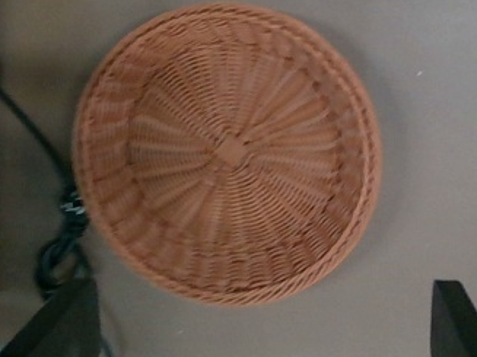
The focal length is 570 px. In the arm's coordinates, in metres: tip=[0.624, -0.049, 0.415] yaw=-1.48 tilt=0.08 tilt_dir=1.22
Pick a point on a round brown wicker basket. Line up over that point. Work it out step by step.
Round brown wicker basket: at (228, 150)
Going straight down, the gripper lands at: (327, 109)
Offset right in the picture ≈ -0.100 m
Offset up in the picture ≈ -0.043 m
Picture right, in the arm's axes = (cos(yaw), sin(yaw)) = (cos(-1.48), sin(-1.48)) = (0.091, -0.996)
Picture up, in the arm's axes = (-sin(yaw), cos(yaw)) = (0.996, 0.091)
Move = offset right · picture right + offset up · picture up = -0.100 · (0.091, -0.996) + (-0.043) · (0.996, 0.091) = (-0.052, 0.096) m
Target = tip + move = (0.624, -0.049) + (-0.052, 0.096) = (0.572, 0.047) m
Length of the move = √((-0.052)² + 0.096²) = 0.109 m
Lined up before moving (within 0.02 m)? 0.109 ≥ 0.02, so no
